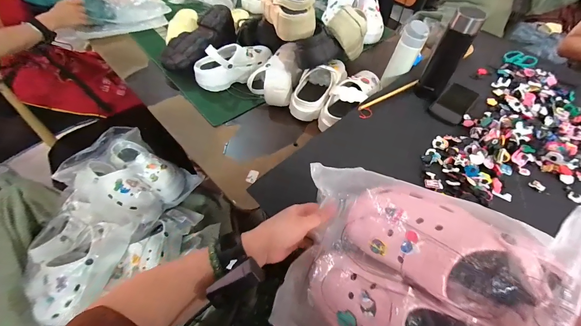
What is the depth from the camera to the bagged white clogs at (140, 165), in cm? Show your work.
Edges: (62, 162), (151, 231)
True size across the line of sight ≈ 36.0 cm
Size in pixels = √((151 − 62)² + (231 − 162)²) = 113 px
Focal length ≈ 260 px
Distance from the camera = focal length × true size ÷ size in pixels = 260 × 36.0 ÷ 113 = 82.8 cm
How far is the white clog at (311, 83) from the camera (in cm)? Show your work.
Edges: (337, 59), (295, 118)
True size across the line of sight ≈ 21.5 cm
Size in pixels = √((337 − 295)² + (118 − 59)²) = 72 px
Distance from the camera = focal length × true size ÷ size in pixels = 260 × 21.5 ÷ 72 = 77.6 cm
